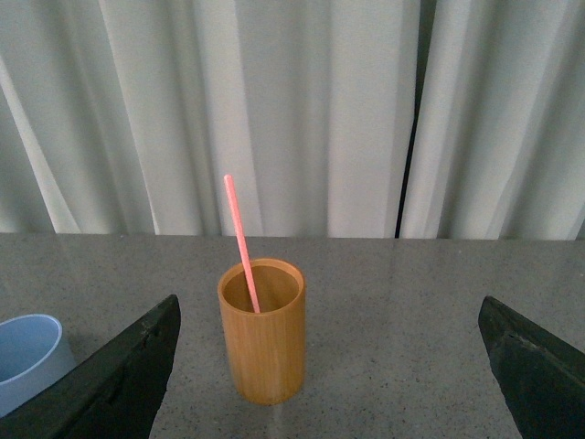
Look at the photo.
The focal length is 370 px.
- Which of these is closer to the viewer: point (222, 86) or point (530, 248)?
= point (222, 86)
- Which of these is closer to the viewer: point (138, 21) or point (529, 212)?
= point (138, 21)
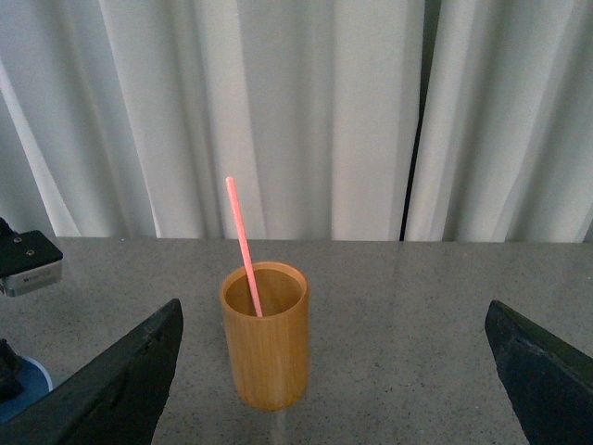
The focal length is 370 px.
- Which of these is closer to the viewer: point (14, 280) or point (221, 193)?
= point (14, 280)
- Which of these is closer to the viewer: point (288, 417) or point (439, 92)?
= point (288, 417)
